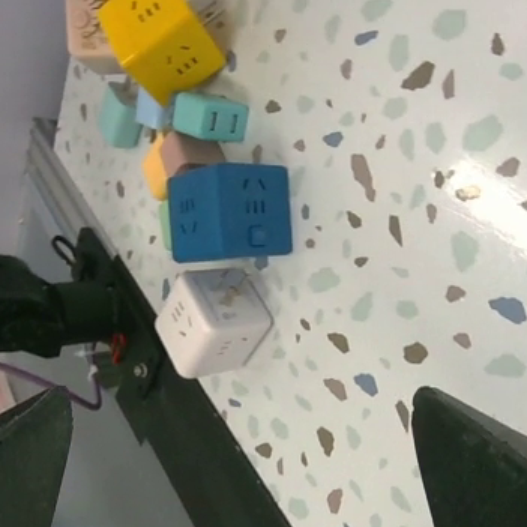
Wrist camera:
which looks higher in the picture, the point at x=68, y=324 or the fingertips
The point at x=68, y=324.
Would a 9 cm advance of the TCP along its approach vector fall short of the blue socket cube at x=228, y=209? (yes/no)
Yes.
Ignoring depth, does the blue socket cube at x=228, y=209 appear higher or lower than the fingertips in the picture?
Higher.
